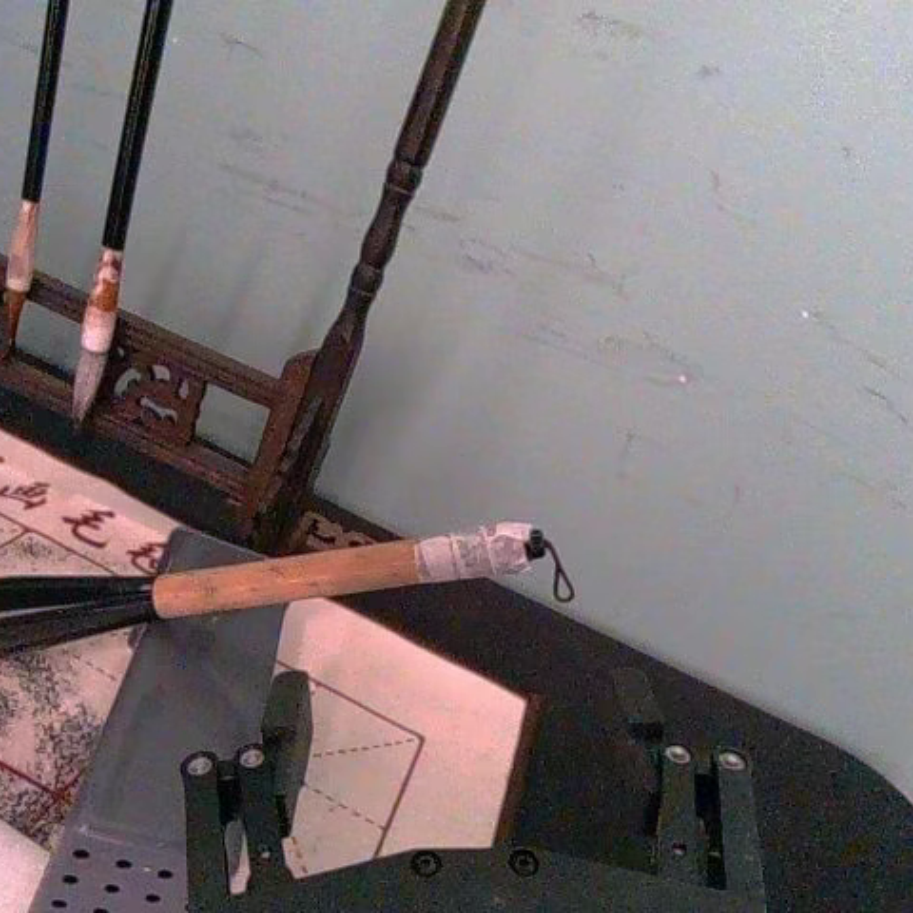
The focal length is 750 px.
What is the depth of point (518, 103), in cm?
35.9
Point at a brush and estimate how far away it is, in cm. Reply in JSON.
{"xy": [101, 303], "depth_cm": 30.5}
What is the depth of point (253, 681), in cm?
23.2
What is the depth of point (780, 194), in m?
0.342
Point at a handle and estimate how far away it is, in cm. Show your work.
Location: (495, 550)
Opposite edges: (155, 602), (531, 544)
Size in the image = sqrt((531 - 155)^2 + (602 - 544)^2) = 380 px
Real size: about 11.5 cm
Distance = focal length * real size / size in the image = 750 * 11.5 / 380 = 22.7 cm
